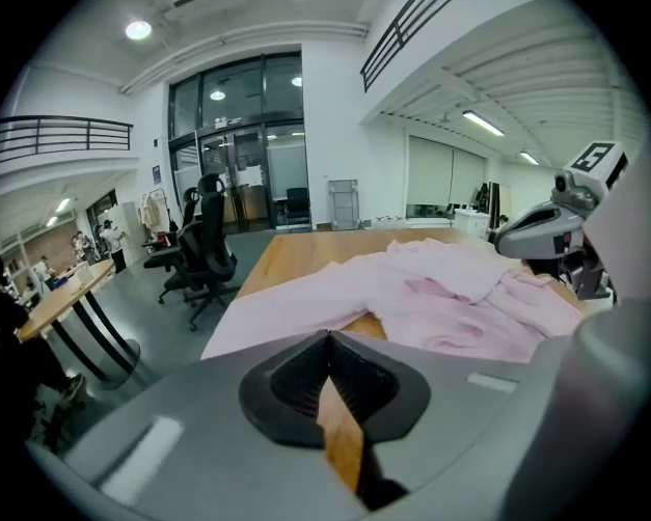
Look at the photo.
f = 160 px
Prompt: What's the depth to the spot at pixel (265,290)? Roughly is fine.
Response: 0.3 meters

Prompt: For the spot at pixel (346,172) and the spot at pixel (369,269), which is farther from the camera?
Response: the spot at pixel (346,172)

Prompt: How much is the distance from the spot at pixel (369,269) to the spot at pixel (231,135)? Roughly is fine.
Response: 4.3 meters

